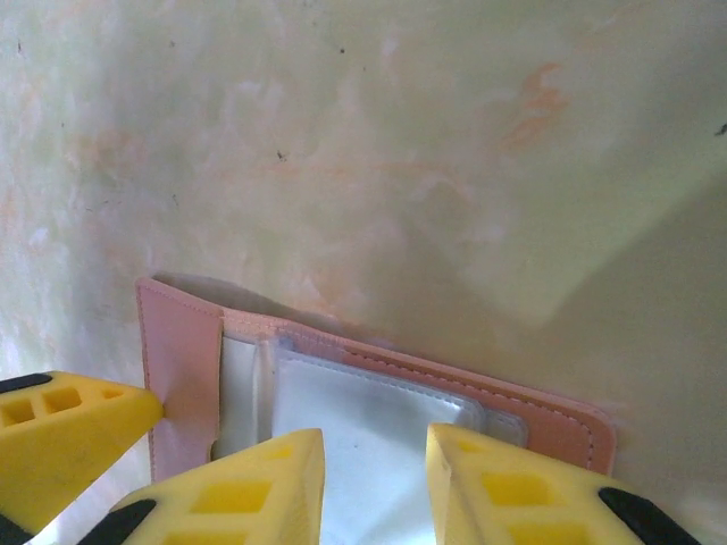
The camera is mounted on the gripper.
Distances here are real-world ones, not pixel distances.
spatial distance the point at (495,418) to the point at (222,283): 9.2 centimeters
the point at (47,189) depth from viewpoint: 21.2 centimeters
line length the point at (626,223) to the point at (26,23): 25.4 centimeters
